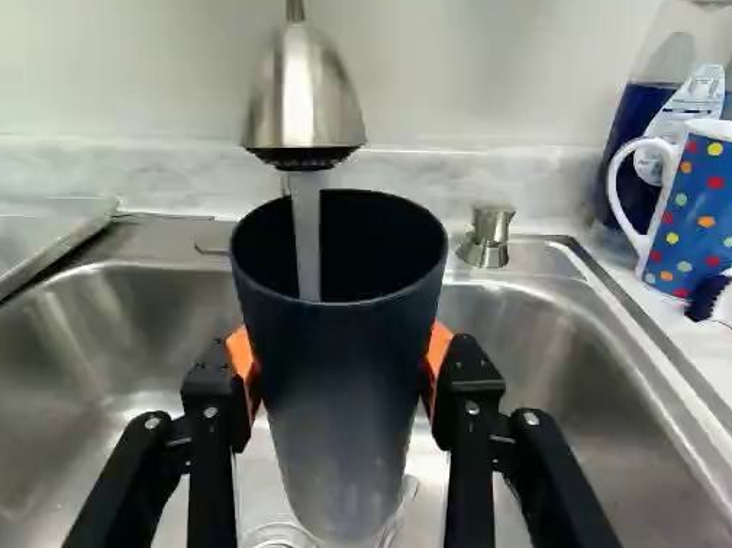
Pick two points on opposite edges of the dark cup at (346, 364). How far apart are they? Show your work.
True size ≈ 5.5 cm
Edges: (252, 346), (420, 378)
Size in the image = √((420 - 252)² + (378 - 346)²) = 171 px
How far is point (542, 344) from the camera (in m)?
0.30
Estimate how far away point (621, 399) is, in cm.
24.4
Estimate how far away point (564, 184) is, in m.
0.40
